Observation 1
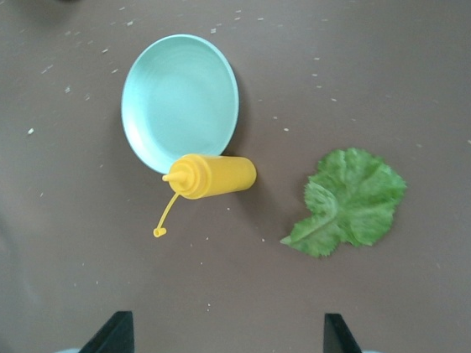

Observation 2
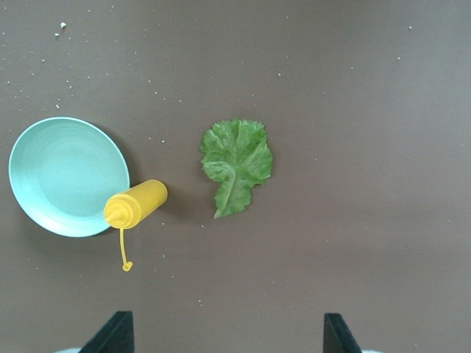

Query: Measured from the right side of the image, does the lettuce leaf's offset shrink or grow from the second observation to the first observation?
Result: shrink
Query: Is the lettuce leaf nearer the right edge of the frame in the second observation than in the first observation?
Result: no
